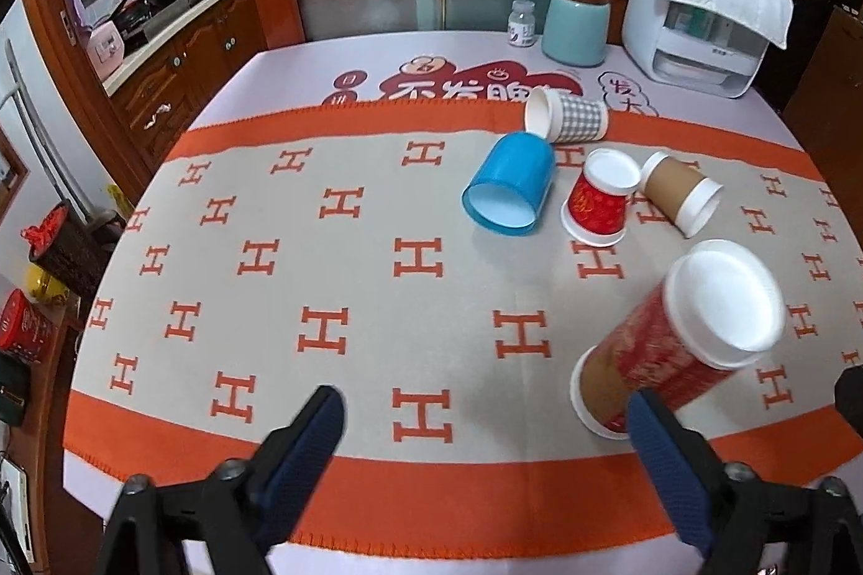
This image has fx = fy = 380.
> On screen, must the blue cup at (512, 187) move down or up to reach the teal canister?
up
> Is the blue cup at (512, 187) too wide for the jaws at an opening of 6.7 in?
no
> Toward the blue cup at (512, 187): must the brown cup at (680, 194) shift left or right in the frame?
left
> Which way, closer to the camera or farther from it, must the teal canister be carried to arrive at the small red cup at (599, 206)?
closer
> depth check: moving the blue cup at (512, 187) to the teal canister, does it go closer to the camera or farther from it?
farther
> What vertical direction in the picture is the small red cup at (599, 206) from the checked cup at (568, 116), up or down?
down
